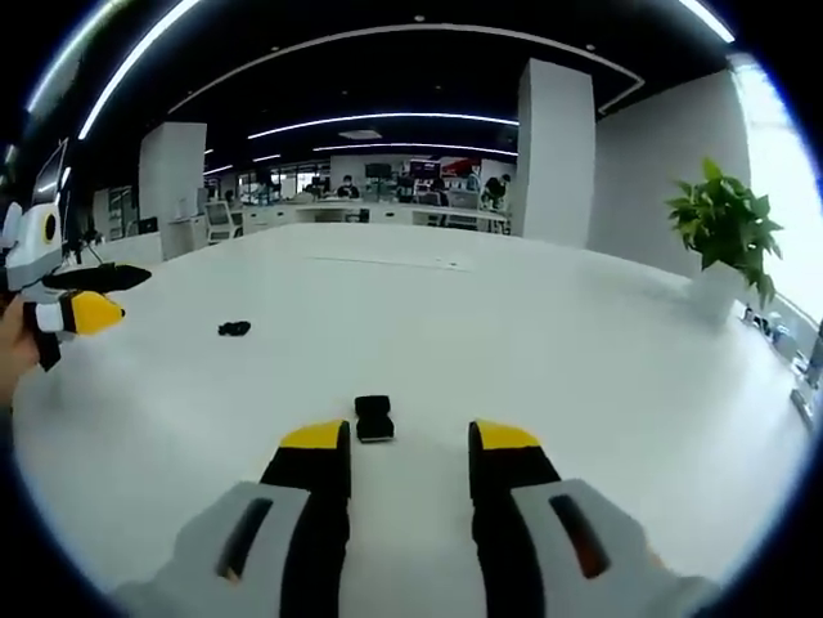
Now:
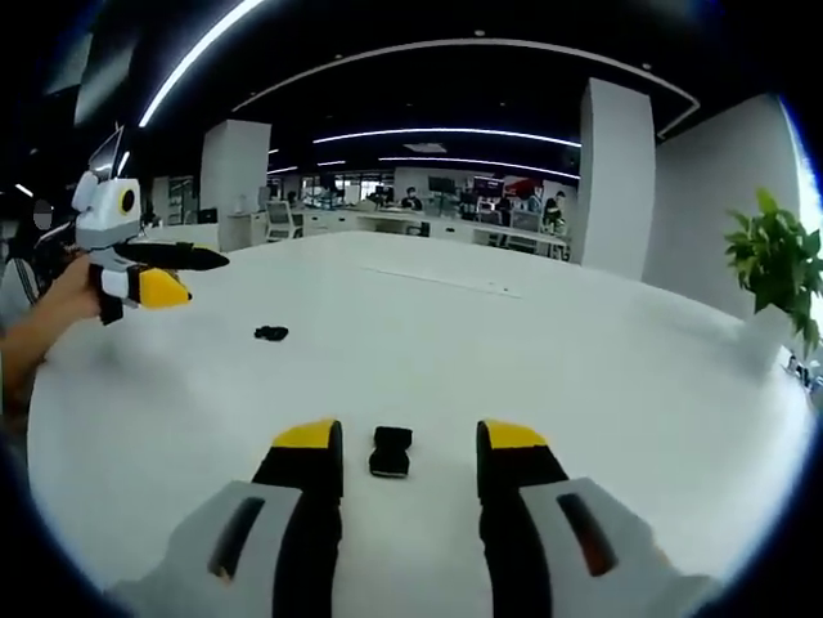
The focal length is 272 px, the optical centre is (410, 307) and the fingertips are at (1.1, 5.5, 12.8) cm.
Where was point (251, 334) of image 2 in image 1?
[214, 331]
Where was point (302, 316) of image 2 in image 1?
[260, 308]
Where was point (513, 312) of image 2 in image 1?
[466, 287]
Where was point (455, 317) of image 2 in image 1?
[411, 293]
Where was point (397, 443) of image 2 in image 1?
[377, 411]
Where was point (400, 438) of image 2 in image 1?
[379, 405]
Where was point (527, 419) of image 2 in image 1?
[501, 397]
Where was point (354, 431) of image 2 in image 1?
[334, 408]
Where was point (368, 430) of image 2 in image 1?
[349, 404]
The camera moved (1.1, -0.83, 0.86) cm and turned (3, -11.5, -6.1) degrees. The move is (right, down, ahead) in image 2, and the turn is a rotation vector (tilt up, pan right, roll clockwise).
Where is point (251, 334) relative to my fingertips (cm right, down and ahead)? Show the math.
In image 1: (214, 331)
Lens distortion: too large to triangulate
Depth by eye ≈ 23.5 cm
Right of the camera ≈ -15.8 cm
Down from the camera ≈ 2.6 cm
From the fingertips = (right, down, depth) - fingertips = (-15.8, 2.6, 23.5) - (1.1, 5.5, 12.8) = (-16.9, -2.9, 10.7) cm
Would the fingertips close on that exact spot? no
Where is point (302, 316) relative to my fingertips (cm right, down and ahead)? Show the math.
In image 1: (260, 308)
Lens distortion: too large to triangulate
Depth by eye ≈ 28.6 cm
Right of the camera ≈ -12.0 cm
Down from the camera ≈ 0.9 cm
From the fingertips = (right, down, depth) - fingertips = (-12.0, 0.9, 28.6) - (1.1, 5.5, 12.8) = (-13.1, -4.6, 15.8) cm
Would the fingertips close on that exact spot? no
